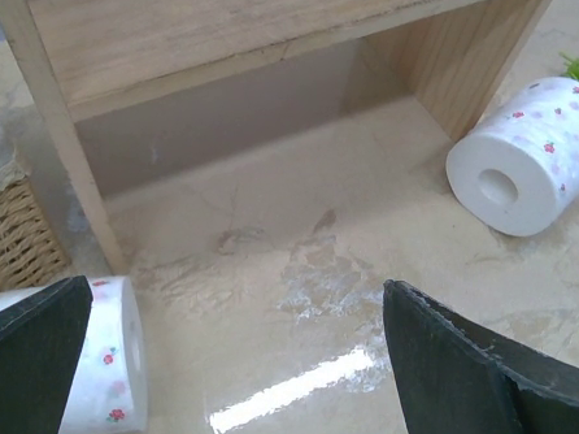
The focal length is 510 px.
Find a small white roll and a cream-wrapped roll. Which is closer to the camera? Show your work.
Small white roll: pixel (527, 161), depth ≈ 42.2 cm
Cream-wrapped roll: pixel (108, 393), depth ≈ 31.3 cm
Comparison: 31.3 < 42.2
Closer to the camera: cream-wrapped roll
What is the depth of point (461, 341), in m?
0.096
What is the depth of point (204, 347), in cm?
42.2
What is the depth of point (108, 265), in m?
0.458
